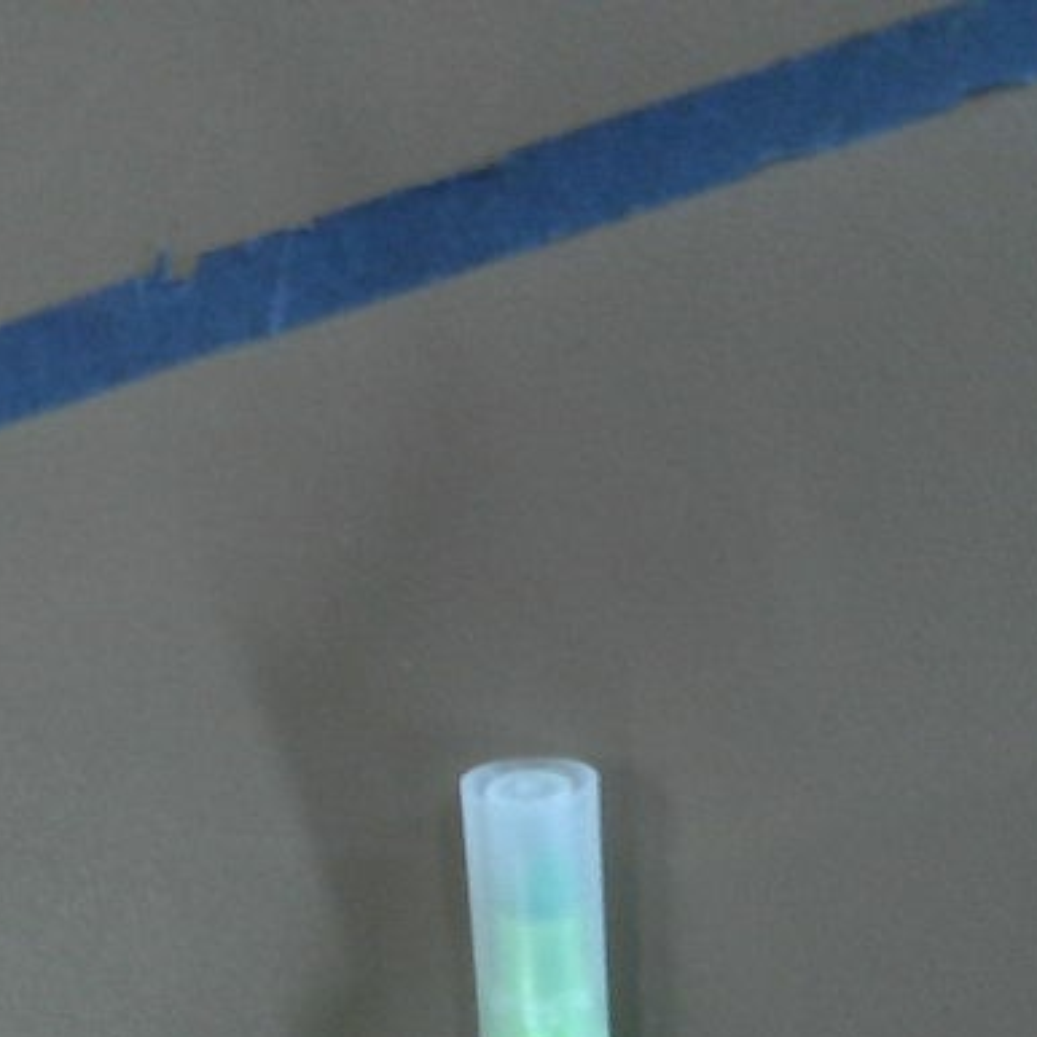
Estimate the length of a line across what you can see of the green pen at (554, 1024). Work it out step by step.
Real size ≈ 1.5 cm
Edges: (480, 1029), (609, 1022)
Apparent size = √((609 − 480)² + (1029 − 1022)²) = 129 px
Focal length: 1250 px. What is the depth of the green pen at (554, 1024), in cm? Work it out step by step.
Distance from the camera = focal length × real size / apparent size = 1250 × 1.5 / 129 = 14.5 cm
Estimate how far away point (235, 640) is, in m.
0.146
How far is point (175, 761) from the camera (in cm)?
14.9
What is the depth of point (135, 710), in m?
0.148
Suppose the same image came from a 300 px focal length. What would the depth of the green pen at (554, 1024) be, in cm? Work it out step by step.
Distance from the camera = focal length × real size / apparent size = 300 × 1.5 / 129 = 3.5 cm
